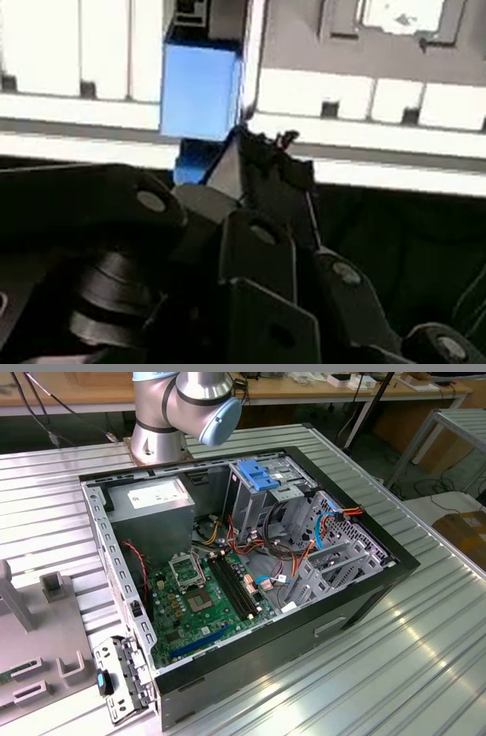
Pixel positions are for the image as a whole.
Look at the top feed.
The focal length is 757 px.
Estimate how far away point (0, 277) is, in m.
0.095
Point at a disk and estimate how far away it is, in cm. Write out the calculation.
Location: (204, 90)
Edge pixels: (197, 140), (204, 39)
Apparent span = sqrt((204 - 197)^2 + (140 - 39)^2) = 101 px
Actual span: about 2.7 cm
Depth = focal length * actual span / apparent span = 757 * 2.7 / 101 = 20.2 cm
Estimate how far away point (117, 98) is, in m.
0.371
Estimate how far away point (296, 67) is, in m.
0.350
